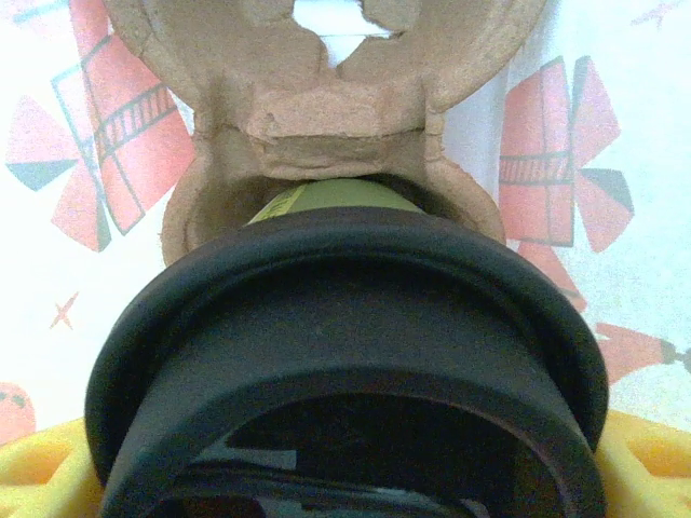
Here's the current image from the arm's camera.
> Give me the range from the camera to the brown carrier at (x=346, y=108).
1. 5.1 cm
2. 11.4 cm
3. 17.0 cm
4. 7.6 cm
2
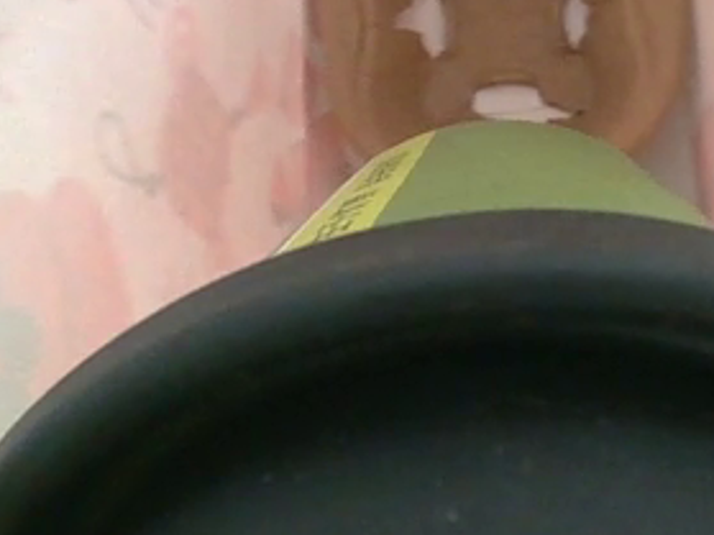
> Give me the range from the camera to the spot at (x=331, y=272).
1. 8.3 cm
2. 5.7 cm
2
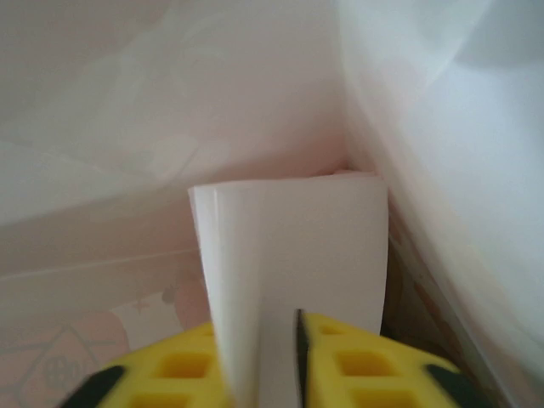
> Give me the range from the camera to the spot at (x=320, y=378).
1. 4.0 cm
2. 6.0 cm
2
